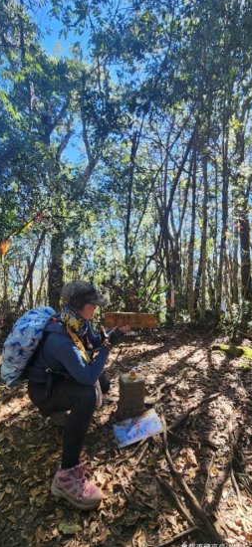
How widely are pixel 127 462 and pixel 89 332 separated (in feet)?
3.32

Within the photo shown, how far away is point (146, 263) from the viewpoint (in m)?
7.46

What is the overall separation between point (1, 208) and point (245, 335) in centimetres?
477

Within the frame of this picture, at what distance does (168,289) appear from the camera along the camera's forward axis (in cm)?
718

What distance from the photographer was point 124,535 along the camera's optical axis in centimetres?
178

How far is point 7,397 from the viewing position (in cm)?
337

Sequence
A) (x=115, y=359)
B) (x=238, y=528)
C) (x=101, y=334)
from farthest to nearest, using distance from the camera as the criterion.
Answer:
(x=115, y=359)
(x=101, y=334)
(x=238, y=528)

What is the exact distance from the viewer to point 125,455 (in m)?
2.36

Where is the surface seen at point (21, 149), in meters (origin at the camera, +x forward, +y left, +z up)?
(5.13, 1.67, 1.98)

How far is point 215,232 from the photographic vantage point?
269 inches

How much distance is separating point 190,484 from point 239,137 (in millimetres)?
8184

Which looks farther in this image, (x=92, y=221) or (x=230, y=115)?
(x=92, y=221)

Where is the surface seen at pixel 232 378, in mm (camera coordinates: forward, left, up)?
(3532, -1198, -1183)

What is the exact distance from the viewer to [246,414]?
2.84 m

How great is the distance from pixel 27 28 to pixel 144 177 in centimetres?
366

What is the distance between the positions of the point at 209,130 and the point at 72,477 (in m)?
5.81

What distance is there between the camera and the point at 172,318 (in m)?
6.75

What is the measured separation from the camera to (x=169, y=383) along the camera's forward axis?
133 inches

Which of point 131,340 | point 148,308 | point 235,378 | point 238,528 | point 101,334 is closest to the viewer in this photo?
point 238,528

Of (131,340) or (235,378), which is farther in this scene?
(131,340)

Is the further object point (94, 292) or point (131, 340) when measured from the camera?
point (131, 340)

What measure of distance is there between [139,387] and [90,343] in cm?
57

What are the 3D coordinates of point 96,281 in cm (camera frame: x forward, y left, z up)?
(740, 70, -20)
